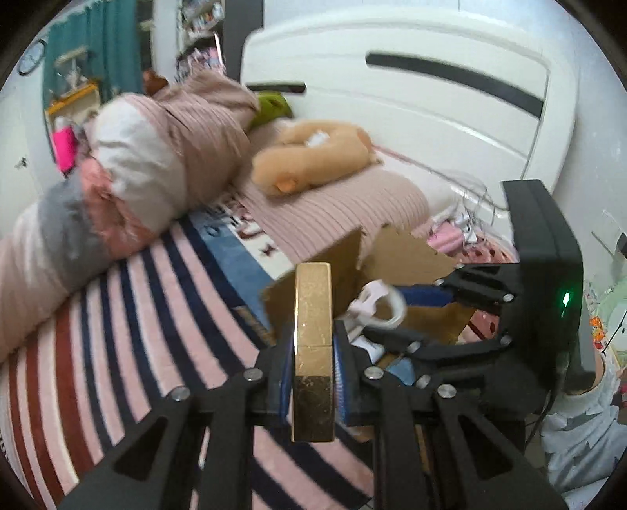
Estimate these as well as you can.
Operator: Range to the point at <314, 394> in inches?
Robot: 3.8 in
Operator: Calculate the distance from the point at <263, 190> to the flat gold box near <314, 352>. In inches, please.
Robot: 17.0 in
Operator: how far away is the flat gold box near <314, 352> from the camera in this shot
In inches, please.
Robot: 4.1 in
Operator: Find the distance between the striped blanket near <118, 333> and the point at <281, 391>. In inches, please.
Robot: 17.8 in
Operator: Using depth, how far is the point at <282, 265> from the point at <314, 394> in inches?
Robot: 14.5 in
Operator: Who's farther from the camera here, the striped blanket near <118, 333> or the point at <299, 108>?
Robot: the point at <299, 108>
